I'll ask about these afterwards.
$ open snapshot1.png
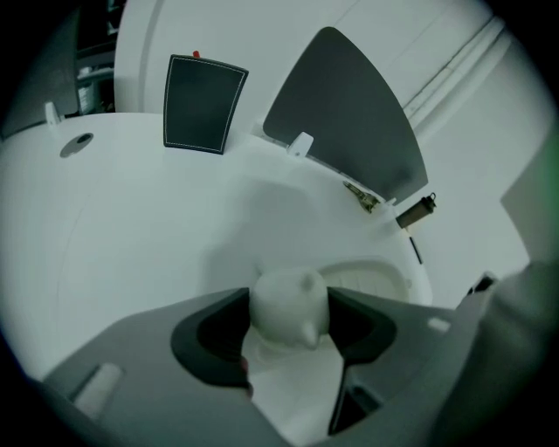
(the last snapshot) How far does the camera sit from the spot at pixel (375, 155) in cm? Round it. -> around 30 centimeters
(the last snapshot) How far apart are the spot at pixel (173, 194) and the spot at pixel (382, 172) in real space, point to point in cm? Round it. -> around 54 centimeters
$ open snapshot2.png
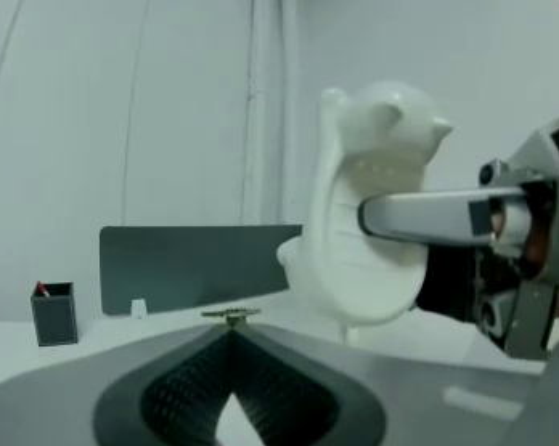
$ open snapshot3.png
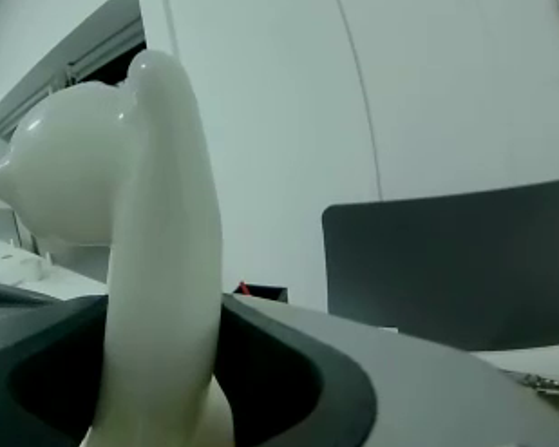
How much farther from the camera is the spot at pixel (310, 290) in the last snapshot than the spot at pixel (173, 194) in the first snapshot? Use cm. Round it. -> 63 centimeters
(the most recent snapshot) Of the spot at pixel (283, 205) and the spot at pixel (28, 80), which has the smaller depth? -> the spot at pixel (283, 205)
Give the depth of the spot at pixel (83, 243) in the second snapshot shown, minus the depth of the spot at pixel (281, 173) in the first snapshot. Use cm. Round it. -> 38 centimeters
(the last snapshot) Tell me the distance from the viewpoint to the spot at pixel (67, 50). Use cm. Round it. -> around 77 centimeters
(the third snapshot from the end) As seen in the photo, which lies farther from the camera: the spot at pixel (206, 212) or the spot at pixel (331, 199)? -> the spot at pixel (331, 199)
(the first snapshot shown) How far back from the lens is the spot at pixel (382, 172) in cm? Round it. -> around 37 centimeters
